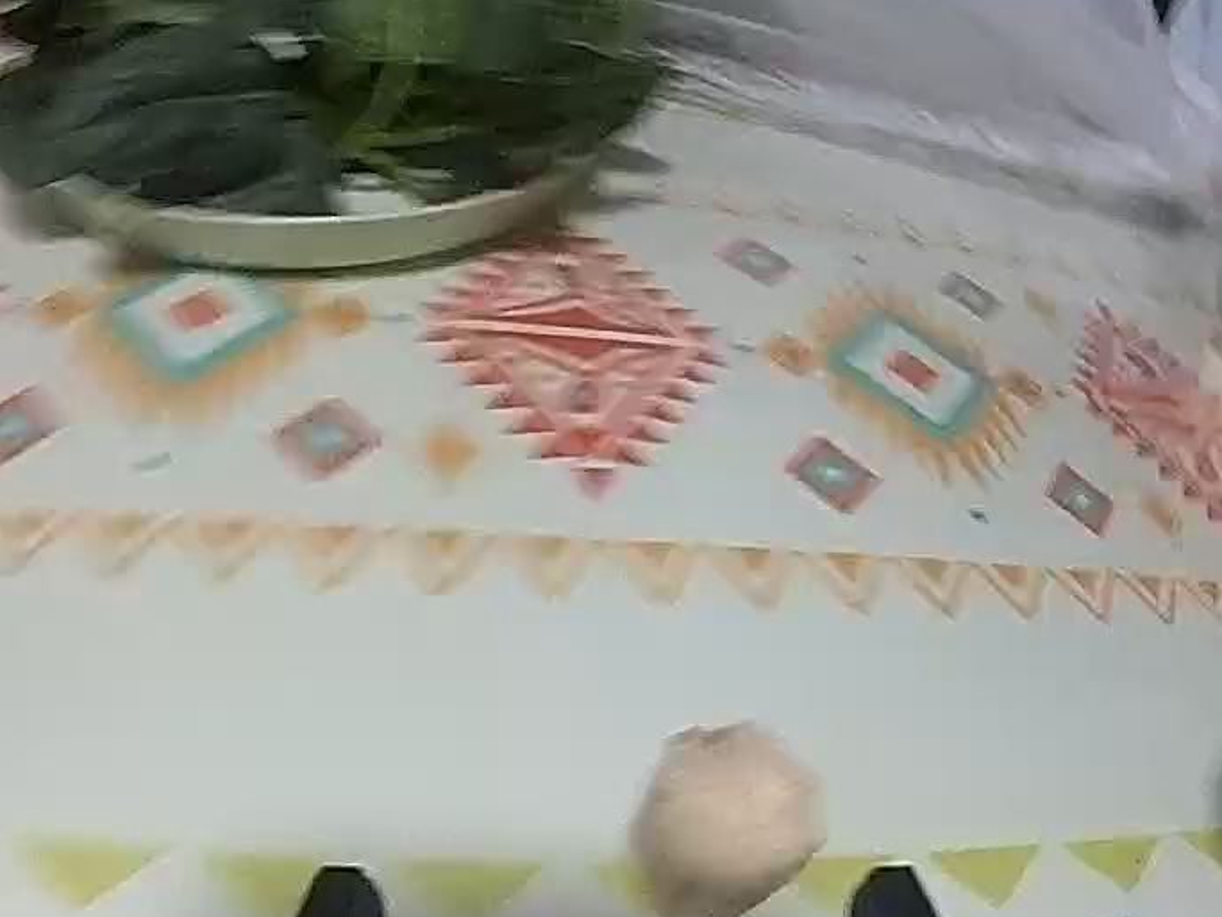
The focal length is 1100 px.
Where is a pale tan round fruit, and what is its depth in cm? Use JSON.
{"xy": [731, 821], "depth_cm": 15.8}
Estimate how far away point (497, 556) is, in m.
0.213
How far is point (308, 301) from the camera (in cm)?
25.4
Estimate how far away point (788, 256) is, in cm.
31.1
